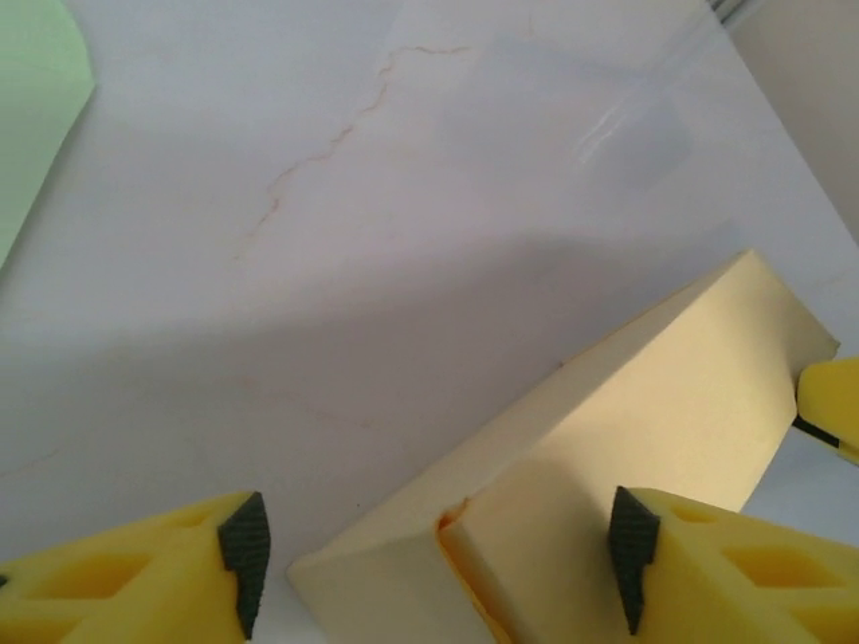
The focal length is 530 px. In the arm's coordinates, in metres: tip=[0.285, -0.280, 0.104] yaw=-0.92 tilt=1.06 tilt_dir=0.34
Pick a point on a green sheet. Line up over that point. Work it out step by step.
Green sheet: at (46, 74)
Where the gripper would land: (439, 517)
Offset right in the image ≈ -0.117 m
Offset up in the image ≈ 0.161 m
Image right, in the arm's axes = (cos(yaw), sin(yaw)) = (cos(-0.92), sin(-0.92)) = (0.606, -0.796)
Image up, in the arm's axes = (-sin(yaw), cos(yaw)) = (0.796, 0.606)
Move = offset right · image right + offset up · image up = -0.117 · (0.606, -0.796) + 0.161 · (0.796, 0.606) = (0.057, 0.191) m
Target = tip + move = (0.285, -0.280) + (0.057, 0.191) = (0.342, -0.089) m
Length of the move = √(0.057² + 0.191²) = 0.199 m
Lined up before the move (within 0.02 m)? 0.199 ≥ 0.02, so no
